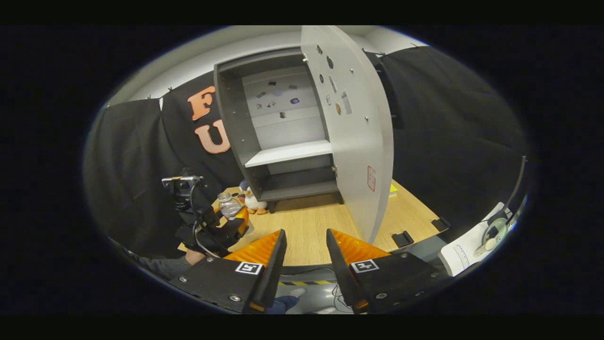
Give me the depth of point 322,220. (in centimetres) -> 60.9
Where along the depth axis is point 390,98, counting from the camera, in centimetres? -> 74.5
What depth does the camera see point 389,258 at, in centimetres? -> 6.7
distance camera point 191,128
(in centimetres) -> 79.6
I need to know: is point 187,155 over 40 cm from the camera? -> yes
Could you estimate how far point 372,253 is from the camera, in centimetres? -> 8.8
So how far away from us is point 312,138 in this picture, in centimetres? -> 88.5
